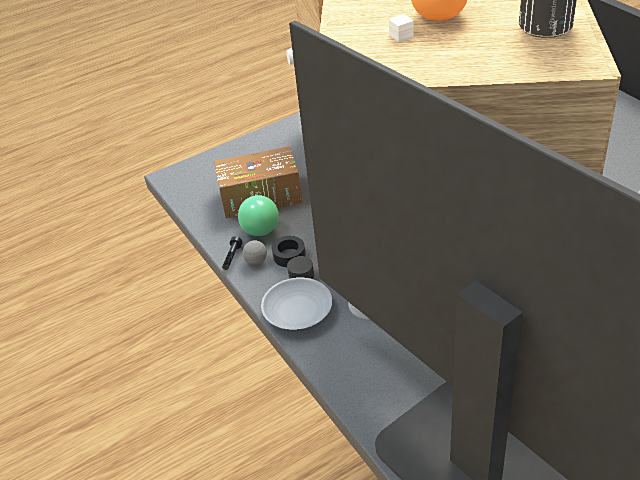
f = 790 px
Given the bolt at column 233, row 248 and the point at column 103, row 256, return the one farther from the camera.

point at column 103, row 256

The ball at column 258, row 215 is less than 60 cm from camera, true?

Nope

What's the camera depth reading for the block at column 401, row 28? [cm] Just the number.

98.5

